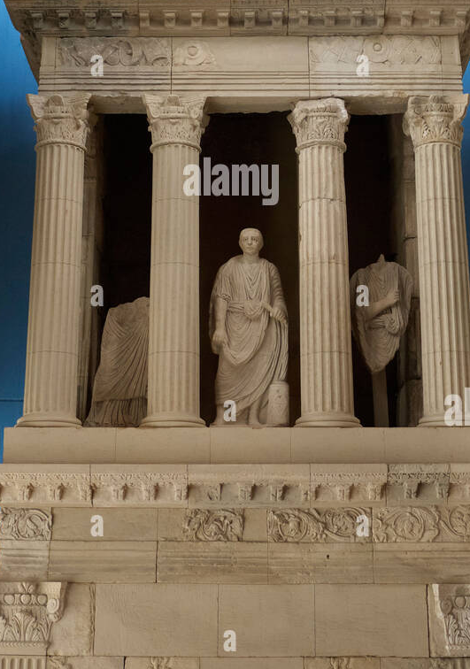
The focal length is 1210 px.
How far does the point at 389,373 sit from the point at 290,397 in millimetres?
1459

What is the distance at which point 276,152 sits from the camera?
18.2m

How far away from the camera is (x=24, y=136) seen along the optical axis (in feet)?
64.6

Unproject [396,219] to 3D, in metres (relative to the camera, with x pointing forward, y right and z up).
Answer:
(17.58, 2.36, 1.68)

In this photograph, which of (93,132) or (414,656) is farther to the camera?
(93,132)

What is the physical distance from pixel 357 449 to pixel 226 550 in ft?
6.35

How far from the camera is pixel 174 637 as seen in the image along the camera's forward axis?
14003 mm

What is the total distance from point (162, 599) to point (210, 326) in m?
3.73

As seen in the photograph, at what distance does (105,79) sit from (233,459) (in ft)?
17.3

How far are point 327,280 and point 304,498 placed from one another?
2.75 metres

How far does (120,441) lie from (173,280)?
6.95 feet

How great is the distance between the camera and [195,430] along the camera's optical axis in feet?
47.9

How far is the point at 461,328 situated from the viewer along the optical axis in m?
15.1

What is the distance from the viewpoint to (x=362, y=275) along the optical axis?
16596 millimetres

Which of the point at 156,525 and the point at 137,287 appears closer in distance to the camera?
the point at 156,525

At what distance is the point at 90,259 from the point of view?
659 inches

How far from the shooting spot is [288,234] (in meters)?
17.9

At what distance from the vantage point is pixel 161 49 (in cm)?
1579

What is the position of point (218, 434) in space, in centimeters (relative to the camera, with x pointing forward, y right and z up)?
(1458, -20, -118)

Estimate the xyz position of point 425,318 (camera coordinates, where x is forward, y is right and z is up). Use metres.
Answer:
(15.23, 2.39, 0.21)
